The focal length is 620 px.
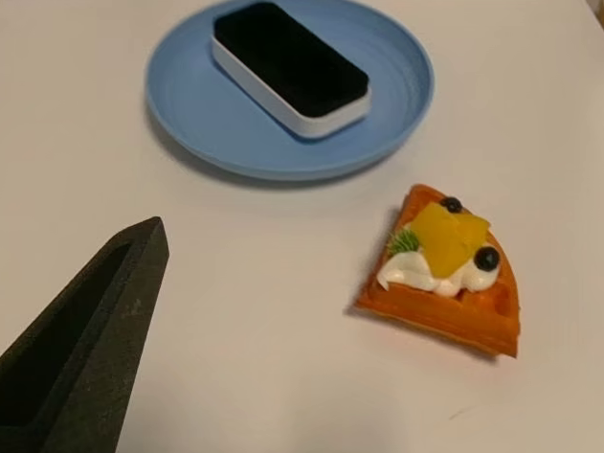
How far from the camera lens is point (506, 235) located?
0.383m

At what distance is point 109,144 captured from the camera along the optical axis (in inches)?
17.15

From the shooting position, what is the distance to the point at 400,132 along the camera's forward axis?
424 mm

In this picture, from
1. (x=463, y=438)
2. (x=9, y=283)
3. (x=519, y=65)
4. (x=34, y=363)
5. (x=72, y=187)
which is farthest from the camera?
(x=519, y=65)

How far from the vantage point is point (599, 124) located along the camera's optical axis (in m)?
0.452

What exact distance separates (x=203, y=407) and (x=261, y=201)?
142 mm

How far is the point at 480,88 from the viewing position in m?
0.478

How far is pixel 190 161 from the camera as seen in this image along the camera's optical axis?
425 mm

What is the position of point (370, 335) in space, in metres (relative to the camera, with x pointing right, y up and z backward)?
(0.038, -0.060, -0.337)

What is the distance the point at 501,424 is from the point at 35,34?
1.490 feet

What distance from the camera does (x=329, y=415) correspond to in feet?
1.010

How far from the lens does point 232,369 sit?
0.325 meters

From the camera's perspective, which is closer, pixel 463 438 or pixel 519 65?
pixel 463 438

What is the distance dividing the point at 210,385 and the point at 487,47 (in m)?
0.361

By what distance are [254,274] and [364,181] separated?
0.102m

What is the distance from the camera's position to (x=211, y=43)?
48.7 cm

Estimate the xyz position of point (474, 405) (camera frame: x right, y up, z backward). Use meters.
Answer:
(0.089, -0.092, -0.310)

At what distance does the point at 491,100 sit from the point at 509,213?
11.5 cm

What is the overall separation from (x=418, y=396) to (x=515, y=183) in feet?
0.574

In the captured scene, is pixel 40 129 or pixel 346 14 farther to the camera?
pixel 346 14

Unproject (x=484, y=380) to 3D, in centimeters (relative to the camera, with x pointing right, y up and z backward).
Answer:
(9.7, -8.2, -31.8)

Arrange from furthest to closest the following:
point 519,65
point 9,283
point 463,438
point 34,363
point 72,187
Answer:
point 519,65 → point 72,187 → point 9,283 → point 463,438 → point 34,363

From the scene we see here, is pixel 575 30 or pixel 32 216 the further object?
pixel 575 30
